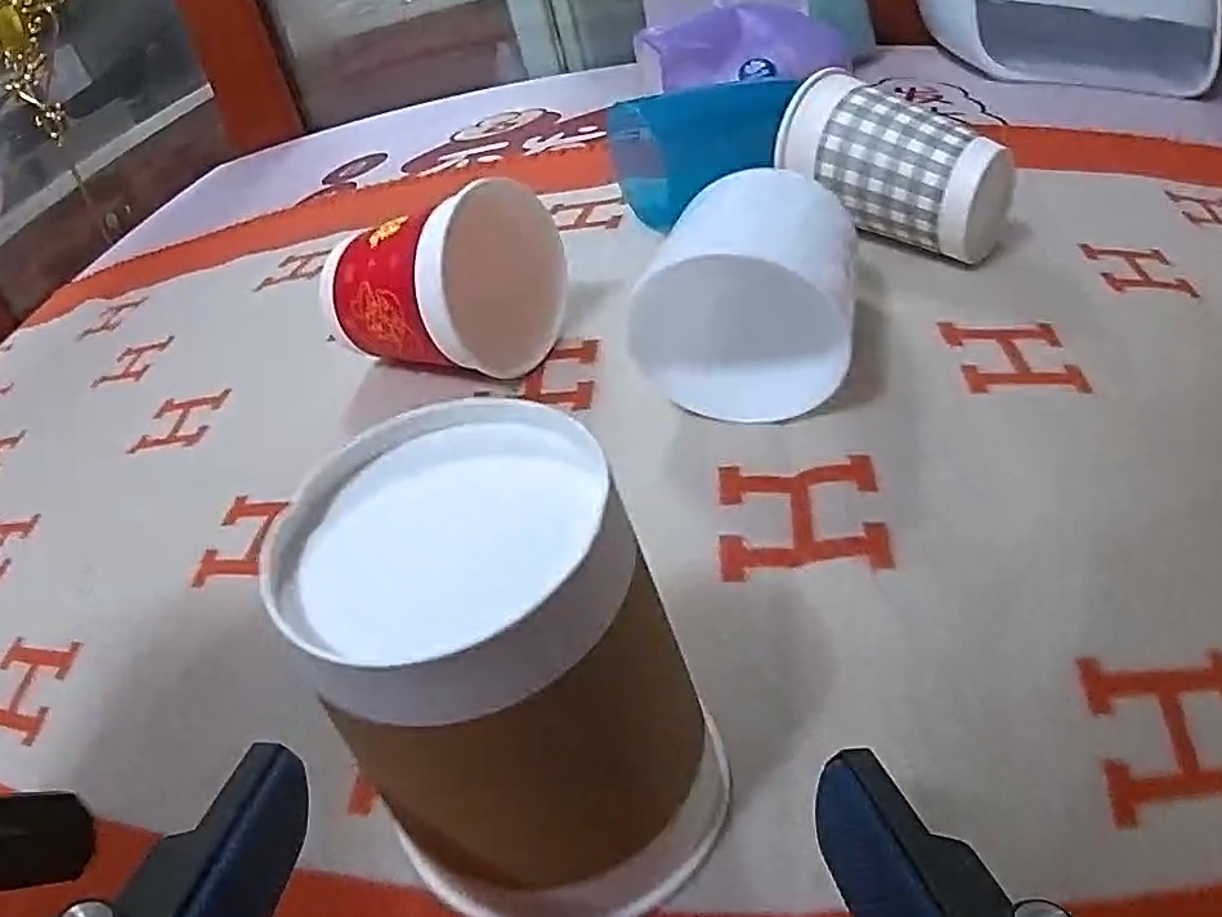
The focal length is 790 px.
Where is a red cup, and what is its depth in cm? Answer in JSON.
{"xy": [464, 282], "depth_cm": 25.8}
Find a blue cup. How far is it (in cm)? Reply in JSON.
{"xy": [671, 143], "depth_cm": 32.0}
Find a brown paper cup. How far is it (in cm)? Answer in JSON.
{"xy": [457, 585], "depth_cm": 10.6}
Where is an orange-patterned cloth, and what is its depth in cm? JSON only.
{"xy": [1158, 538], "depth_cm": 17.4}
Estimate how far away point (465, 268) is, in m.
0.257
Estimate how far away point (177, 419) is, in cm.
34.5
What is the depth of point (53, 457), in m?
0.361
